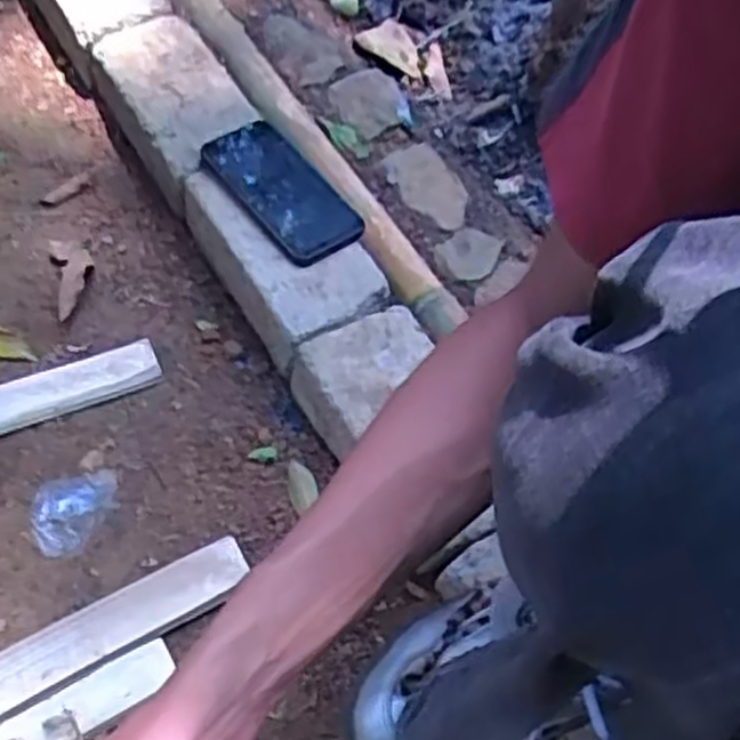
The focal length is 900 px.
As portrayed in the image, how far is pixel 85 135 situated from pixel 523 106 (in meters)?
0.535

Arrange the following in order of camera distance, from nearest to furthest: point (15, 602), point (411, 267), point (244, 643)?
point (244, 643) → point (15, 602) → point (411, 267)

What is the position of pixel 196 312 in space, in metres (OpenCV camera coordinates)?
(-0.163, -0.054, 0.840)

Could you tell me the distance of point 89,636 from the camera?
64.2 centimetres

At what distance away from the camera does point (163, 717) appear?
1.237ft

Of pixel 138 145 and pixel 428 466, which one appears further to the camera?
pixel 138 145

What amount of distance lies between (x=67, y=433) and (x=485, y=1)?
0.837 meters

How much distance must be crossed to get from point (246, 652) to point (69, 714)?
0.942 ft

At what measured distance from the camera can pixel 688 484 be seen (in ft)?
0.614

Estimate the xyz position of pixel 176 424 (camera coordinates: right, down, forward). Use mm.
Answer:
(-170, 48, 776)

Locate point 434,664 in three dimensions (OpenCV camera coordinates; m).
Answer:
(0.041, 0.189, 0.571)

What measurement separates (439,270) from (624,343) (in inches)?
25.02

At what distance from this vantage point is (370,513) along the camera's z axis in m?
0.422

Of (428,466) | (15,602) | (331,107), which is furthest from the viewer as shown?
(331,107)

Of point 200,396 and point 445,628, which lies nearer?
point 445,628

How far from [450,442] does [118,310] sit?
0.497 m

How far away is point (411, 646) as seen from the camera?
58.2cm

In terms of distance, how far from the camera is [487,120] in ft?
3.718

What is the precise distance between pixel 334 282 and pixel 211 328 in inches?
5.11

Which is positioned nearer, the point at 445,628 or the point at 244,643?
the point at 244,643

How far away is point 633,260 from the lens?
250 millimetres

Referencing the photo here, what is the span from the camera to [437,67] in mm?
1154

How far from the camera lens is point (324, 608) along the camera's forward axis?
1.349ft
